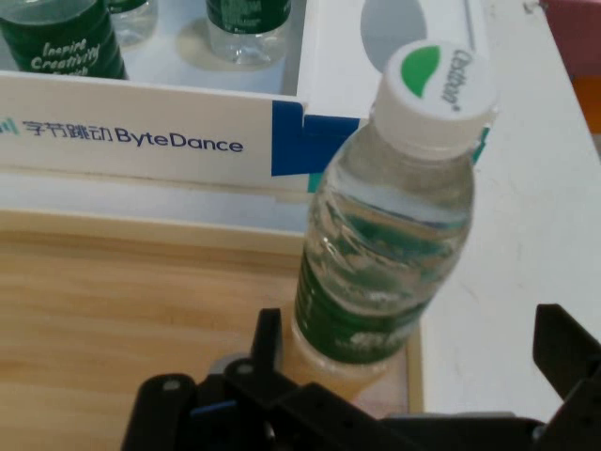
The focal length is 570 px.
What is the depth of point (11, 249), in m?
0.332
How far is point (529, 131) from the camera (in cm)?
40.2
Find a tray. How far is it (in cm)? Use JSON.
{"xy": [113, 309], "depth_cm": 31.5}
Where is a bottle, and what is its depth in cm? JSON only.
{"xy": [394, 244], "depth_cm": 19.1}
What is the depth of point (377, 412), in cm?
29.4
